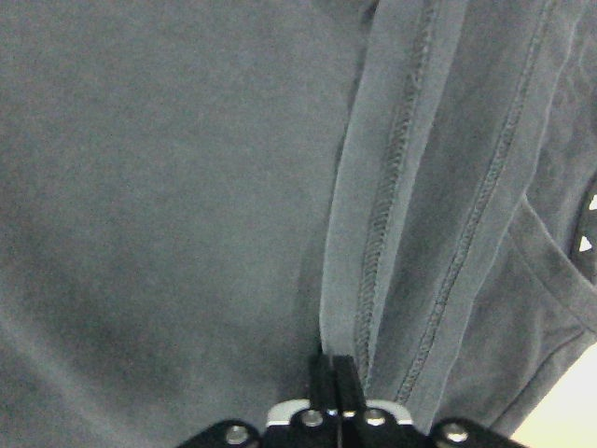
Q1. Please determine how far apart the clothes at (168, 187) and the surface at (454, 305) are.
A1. About 0.127 meters apart.

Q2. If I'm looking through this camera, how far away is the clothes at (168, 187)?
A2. The depth is 0.154 meters.

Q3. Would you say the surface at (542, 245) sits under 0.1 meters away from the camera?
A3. No

